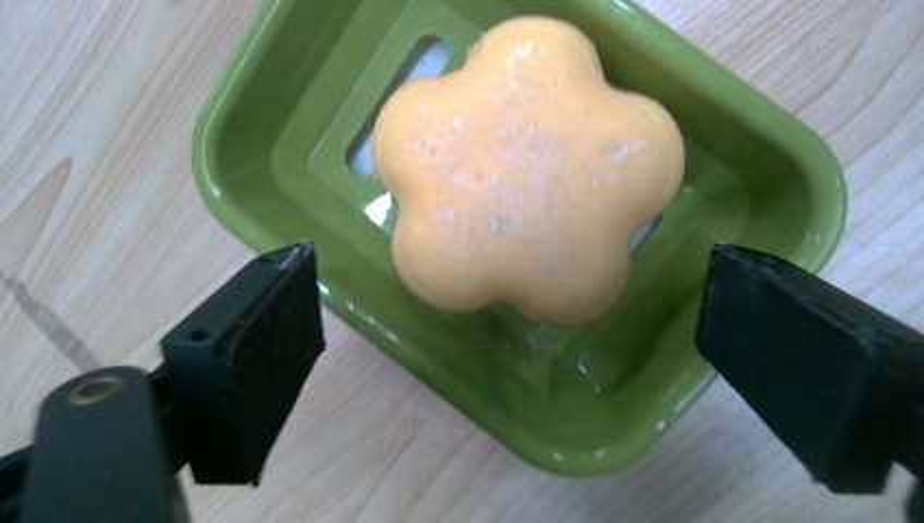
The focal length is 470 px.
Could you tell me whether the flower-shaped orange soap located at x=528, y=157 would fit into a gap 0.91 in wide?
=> no
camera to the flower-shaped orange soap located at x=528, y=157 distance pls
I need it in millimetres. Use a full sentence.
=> The flower-shaped orange soap located at x=528, y=157 appears at a camera distance of 77 mm.
